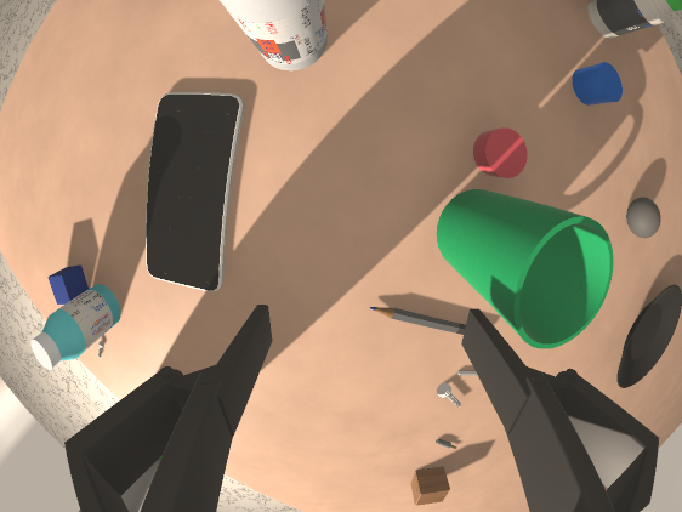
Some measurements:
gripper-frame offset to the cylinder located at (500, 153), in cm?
9.6 cm to the right, 8.5 cm up, 8.1 cm forward
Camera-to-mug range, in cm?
Roughly 11.8 cm
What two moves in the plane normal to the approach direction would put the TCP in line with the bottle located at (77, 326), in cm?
24.1 cm to the left, 3.9 cm down
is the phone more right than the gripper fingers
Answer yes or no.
No
